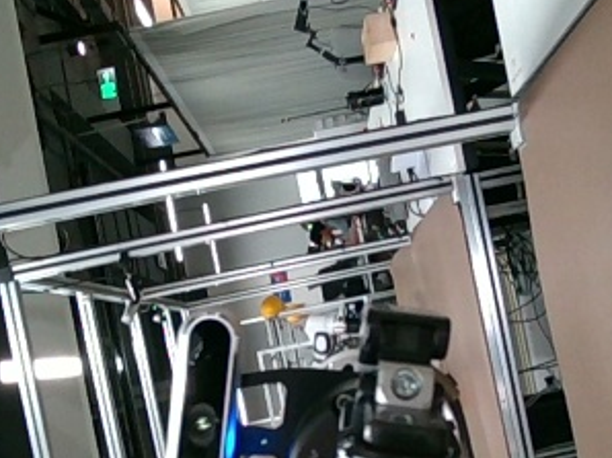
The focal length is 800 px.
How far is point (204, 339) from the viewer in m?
0.383

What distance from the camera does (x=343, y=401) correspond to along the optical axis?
35.4cm

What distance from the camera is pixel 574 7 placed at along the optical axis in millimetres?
993

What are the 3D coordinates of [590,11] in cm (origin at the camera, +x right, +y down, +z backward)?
(33.3, -25.2, -94.6)

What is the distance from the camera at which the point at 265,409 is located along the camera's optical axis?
382 mm

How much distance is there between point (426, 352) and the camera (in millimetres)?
304

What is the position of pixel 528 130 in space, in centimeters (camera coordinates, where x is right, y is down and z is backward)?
(35.7, -15.5, -128.0)

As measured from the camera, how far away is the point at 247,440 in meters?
0.373

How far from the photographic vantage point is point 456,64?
211.7 cm

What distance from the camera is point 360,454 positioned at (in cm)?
27.8

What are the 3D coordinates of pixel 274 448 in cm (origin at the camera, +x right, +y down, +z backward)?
(-1.5, 10.5, -37.1)

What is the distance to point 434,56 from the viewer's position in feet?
7.068
